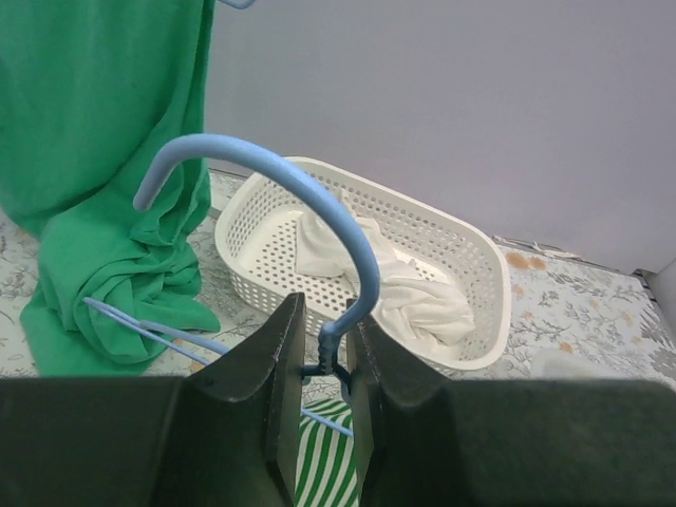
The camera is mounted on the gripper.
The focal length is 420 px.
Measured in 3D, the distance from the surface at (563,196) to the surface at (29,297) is 762 millimeters.
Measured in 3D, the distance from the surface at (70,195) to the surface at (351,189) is 347 millimeters.
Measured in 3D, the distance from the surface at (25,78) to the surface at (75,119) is 48 millimeters.
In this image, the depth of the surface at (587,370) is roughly 438 millimeters.
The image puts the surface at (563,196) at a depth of 675 millimeters.
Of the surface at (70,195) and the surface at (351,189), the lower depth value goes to the surface at (70,195).
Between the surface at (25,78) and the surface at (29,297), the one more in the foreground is the surface at (25,78).
